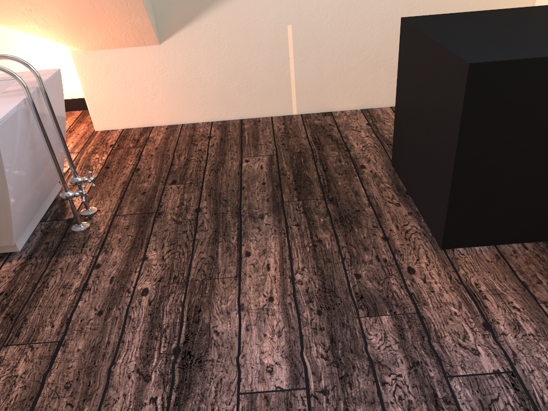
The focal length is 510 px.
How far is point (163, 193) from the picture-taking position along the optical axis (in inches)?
108

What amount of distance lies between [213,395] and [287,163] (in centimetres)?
165

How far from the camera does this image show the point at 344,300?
1.89 m

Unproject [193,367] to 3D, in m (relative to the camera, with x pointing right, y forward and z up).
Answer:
(-0.27, 1.66, -0.53)

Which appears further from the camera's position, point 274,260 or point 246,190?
point 246,190

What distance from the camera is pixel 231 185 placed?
2763 millimetres

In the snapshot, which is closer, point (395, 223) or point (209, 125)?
point (395, 223)

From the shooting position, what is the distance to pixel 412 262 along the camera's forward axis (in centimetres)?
206

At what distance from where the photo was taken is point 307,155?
9.96ft

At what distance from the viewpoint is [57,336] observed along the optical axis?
6.01 ft

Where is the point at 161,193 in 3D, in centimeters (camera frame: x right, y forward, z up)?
(-61, 275, 7)

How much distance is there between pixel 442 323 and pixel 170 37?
8.29 ft

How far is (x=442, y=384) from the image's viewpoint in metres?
1.53

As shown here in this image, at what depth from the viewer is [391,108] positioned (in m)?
3.64

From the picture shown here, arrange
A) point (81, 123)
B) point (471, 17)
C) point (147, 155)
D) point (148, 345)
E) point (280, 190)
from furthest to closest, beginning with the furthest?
1. point (81, 123)
2. point (147, 155)
3. point (280, 190)
4. point (471, 17)
5. point (148, 345)

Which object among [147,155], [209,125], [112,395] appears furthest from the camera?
[209,125]

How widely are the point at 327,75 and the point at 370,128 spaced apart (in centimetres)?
51

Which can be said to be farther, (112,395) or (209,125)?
(209,125)

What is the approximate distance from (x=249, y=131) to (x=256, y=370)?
6.85 ft

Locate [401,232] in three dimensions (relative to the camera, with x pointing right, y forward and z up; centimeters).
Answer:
(57, 225, -12)

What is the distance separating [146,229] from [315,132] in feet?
4.60

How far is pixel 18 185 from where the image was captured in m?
2.12

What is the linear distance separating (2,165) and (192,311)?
92 cm
